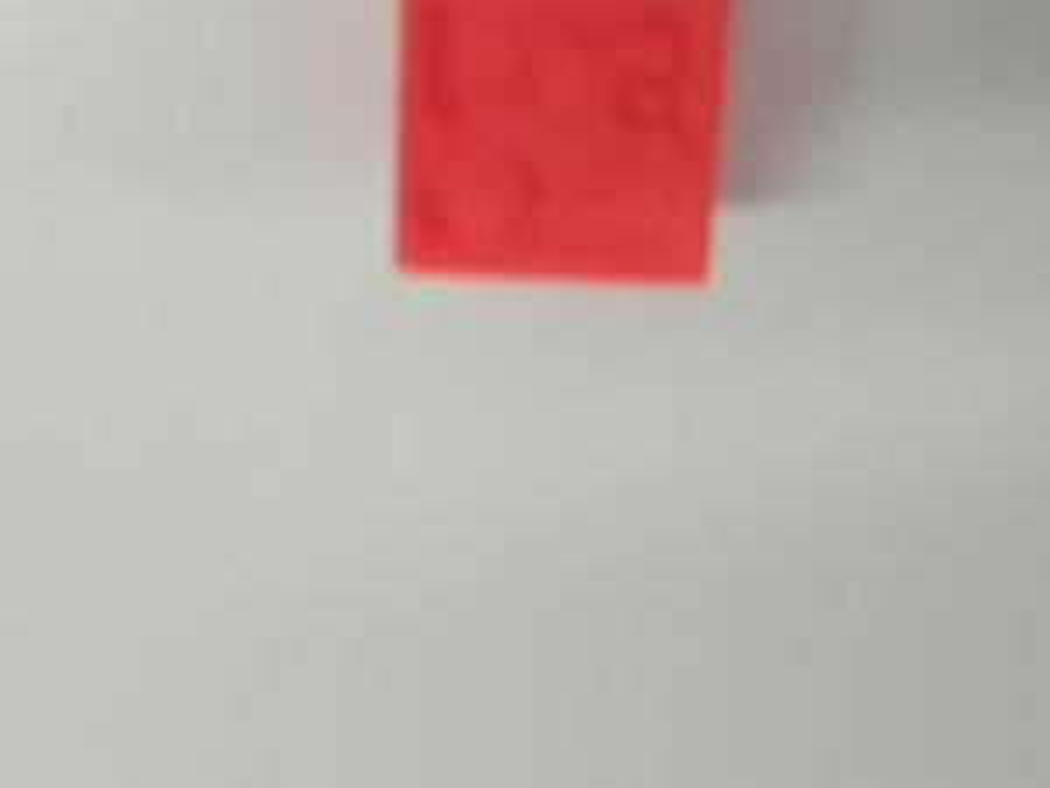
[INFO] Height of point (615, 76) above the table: 2.1 inches.
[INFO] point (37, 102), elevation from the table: 0.0 inches.
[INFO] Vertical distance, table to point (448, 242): 2.2 inches.
